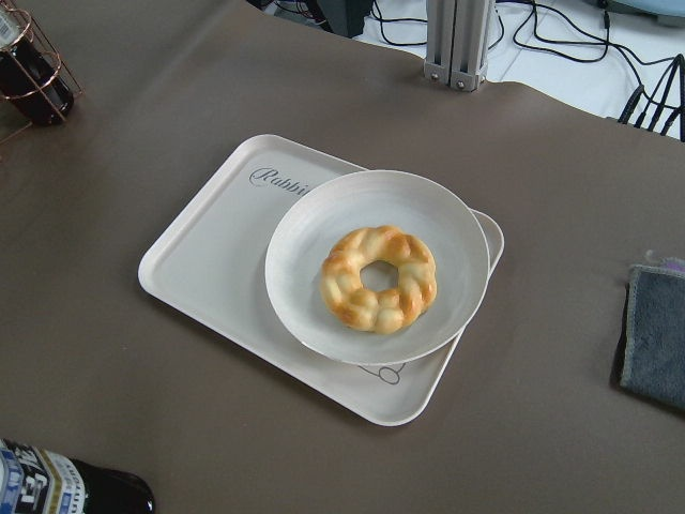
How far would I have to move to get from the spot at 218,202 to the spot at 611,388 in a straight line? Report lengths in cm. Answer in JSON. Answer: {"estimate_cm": 40.5}
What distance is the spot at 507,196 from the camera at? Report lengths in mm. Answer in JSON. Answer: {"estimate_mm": 491}
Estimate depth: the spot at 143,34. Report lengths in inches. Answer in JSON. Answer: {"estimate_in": 27.9}
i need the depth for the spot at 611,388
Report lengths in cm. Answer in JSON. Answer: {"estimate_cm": 38.8}
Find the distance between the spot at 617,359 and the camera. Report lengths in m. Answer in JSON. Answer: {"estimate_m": 0.399}
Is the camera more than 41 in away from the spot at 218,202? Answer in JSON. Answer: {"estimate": false}
